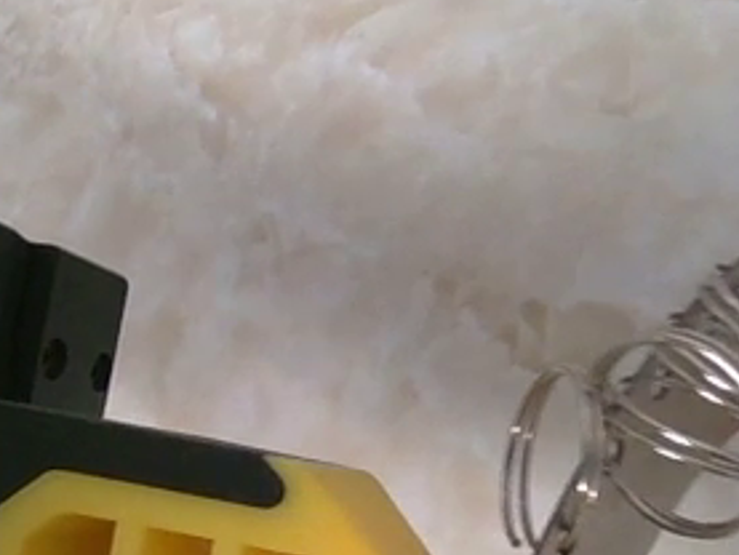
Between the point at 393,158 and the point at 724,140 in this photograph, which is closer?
the point at 724,140

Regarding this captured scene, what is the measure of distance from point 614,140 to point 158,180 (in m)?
0.21

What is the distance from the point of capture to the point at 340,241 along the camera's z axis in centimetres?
38.1

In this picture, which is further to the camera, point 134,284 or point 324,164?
point 134,284

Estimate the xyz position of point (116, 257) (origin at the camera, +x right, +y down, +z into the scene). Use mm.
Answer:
(-111, -8, 460)

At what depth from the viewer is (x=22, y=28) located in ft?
2.01

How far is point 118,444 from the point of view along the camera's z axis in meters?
0.12

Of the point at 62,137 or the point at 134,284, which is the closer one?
the point at 134,284

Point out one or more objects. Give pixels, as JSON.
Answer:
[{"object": "keyring", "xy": [625, 532]}]

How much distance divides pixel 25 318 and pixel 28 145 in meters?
0.42

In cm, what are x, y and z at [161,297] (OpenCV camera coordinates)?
(-8.5, 0.9, 42.9)

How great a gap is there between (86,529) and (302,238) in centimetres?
28.0

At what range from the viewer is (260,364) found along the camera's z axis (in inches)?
14.88

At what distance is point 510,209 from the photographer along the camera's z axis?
1.121 ft

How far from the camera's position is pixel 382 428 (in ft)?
1.09

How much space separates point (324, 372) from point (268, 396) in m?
0.03

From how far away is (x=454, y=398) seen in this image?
0.32 m

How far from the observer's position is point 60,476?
0.11 meters
